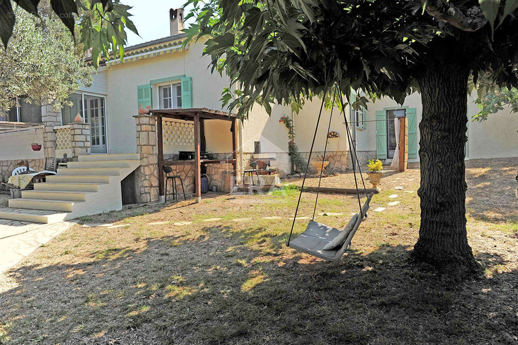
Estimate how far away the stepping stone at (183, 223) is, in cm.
600.0
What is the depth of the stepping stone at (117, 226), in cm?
589.5
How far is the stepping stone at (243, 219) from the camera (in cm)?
603.9
